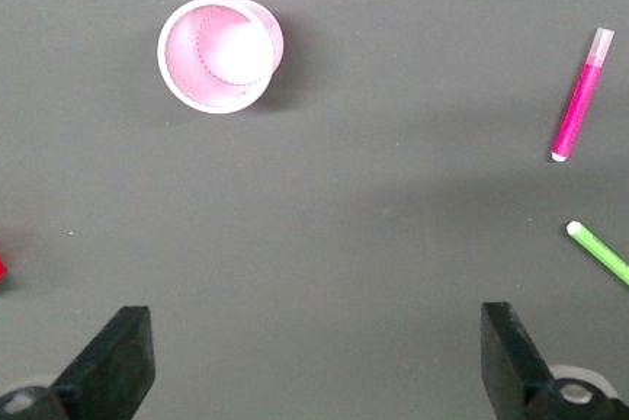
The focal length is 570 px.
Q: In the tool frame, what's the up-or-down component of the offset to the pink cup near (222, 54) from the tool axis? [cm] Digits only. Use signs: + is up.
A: 9.9
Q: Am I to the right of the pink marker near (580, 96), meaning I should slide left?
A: No.
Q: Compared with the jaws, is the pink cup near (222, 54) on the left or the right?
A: left
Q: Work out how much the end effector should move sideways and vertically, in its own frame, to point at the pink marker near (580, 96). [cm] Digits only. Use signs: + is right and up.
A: [22.6, 6.0]
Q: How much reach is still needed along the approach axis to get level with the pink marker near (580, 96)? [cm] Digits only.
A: 38.1
